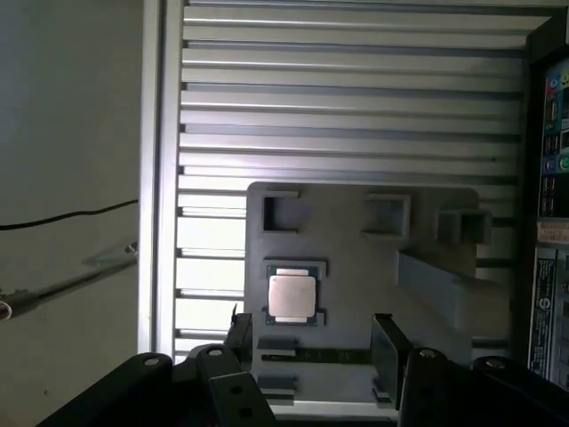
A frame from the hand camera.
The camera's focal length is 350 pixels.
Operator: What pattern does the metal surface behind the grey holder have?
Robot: parallel horizontal grooves
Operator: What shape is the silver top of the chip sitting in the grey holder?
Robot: It is roughly square with rounded corners.
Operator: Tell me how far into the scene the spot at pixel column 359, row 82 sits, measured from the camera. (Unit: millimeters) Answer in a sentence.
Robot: Looking through the camera, the spot at pixel column 359, row 82 is about 330 millimeters away.
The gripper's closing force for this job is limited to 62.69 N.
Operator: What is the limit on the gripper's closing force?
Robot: 62.69 N
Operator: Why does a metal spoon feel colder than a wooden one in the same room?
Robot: Metal conducts heat away from your hand faster than wood does.
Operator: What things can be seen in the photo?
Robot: a grey holder, a processor chip, a green circuit strip, a grooved metal surface, black gripper fingers, a thin black cable and part of a panel with ports
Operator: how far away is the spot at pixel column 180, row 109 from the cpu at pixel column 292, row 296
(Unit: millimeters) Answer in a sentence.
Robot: The distance from the cpu at pixel column 292, row 296 to the spot at pixel column 180, row 109 is 205 millimeters.
